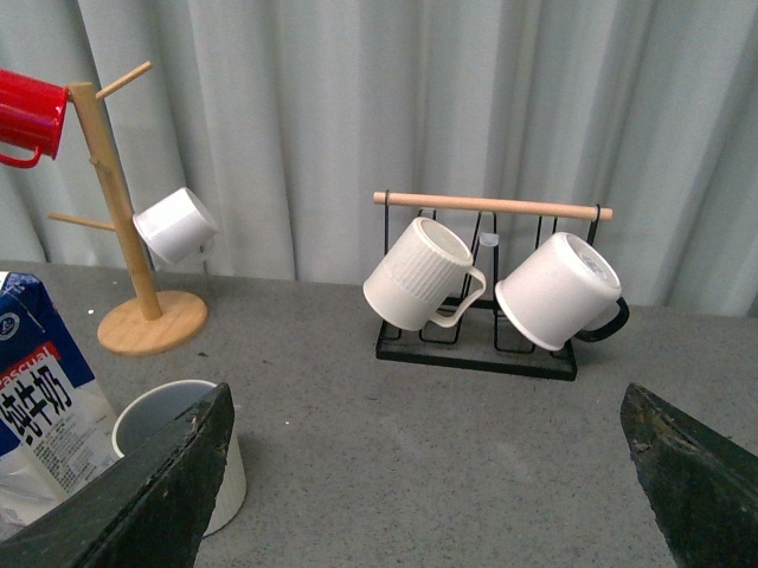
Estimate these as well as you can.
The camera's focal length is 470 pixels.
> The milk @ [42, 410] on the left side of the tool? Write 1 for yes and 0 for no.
1
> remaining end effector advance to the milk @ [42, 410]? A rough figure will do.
Estimated 14 cm.
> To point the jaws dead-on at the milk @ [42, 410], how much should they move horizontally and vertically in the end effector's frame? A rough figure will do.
Move 22 cm to the left and 15 cm down.
